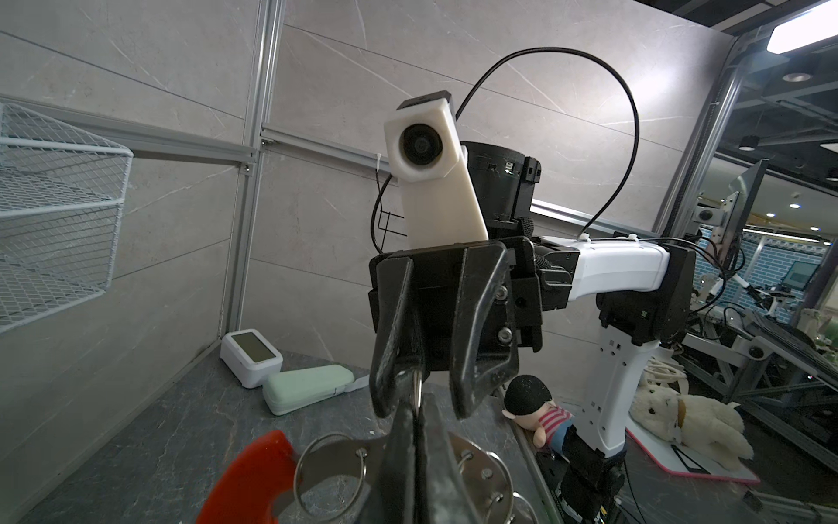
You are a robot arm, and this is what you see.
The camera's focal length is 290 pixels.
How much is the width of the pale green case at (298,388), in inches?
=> 2.6
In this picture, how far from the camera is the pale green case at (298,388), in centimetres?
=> 56.8
